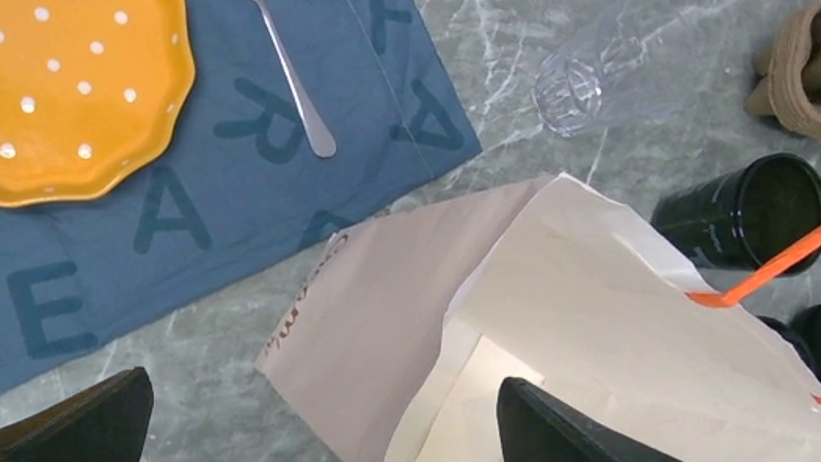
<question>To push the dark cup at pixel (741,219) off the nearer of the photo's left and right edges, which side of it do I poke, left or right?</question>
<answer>left</answer>
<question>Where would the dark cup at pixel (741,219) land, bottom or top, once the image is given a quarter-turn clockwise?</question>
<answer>bottom</answer>
